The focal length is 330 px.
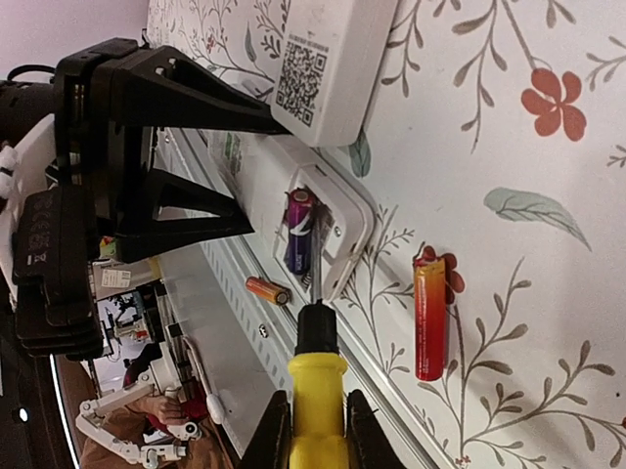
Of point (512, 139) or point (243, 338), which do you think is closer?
point (512, 139)

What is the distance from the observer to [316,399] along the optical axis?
85 mm

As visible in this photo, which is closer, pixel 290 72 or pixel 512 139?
pixel 512 139

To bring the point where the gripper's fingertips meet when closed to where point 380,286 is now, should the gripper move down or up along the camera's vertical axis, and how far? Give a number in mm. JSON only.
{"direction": "up", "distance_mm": 31}

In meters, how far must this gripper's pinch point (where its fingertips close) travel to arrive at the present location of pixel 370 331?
0.052

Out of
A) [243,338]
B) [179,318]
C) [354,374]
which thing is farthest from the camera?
[179,318]

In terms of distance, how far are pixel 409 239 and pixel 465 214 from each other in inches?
0.96

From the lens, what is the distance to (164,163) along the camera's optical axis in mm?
425

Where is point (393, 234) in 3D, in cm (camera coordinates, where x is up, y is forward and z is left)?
(-0.1, 11.7, -2.8)

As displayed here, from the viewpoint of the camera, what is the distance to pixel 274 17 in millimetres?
148

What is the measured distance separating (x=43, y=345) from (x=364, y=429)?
8.5 centimetres

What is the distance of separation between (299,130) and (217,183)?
0.161 meters

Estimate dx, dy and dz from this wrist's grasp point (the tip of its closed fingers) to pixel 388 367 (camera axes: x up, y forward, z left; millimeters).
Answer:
(-5, 39, -30)

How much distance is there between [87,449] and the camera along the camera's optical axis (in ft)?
2.219

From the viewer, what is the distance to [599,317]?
0.198 ft

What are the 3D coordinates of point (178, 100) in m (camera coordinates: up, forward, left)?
(0.051, 0.115, 0.052)

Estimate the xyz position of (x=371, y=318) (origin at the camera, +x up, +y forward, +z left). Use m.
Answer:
(-0.036, 0.136, -0.024)

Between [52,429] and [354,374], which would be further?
[52,429]

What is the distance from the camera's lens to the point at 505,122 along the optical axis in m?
0.074

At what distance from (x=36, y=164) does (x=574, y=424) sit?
0.201 metres

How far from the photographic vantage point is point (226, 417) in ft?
1.584

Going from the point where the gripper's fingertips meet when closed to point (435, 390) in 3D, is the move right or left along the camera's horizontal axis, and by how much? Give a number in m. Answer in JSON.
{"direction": "right", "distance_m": 0.045}

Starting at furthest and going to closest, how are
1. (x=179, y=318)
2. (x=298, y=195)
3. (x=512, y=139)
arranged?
(x=179, y=318) > (x=298, y=195) > (x=512, y=139)

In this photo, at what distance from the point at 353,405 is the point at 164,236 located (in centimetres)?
12.4

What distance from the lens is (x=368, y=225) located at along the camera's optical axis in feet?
0.402

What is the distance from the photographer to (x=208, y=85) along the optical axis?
0.461 ft
